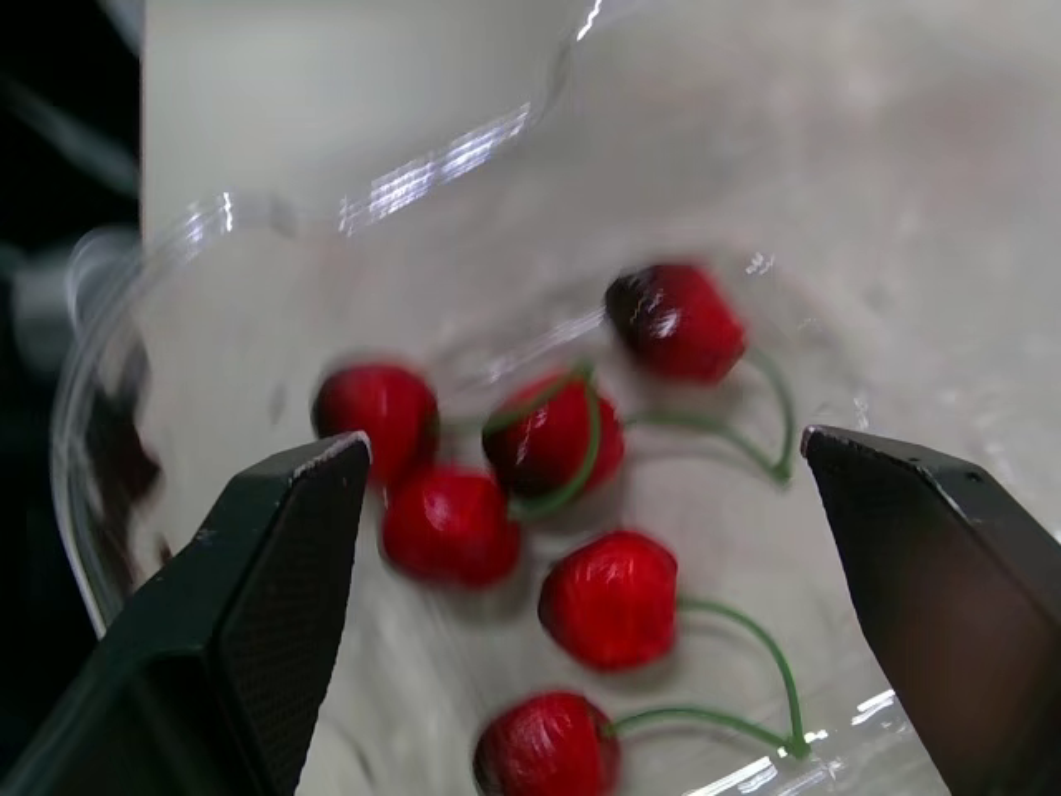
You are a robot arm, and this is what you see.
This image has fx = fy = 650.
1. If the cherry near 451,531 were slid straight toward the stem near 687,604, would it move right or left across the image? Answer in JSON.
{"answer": "right"}
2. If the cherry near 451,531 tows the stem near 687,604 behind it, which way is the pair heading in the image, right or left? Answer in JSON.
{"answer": "left"}
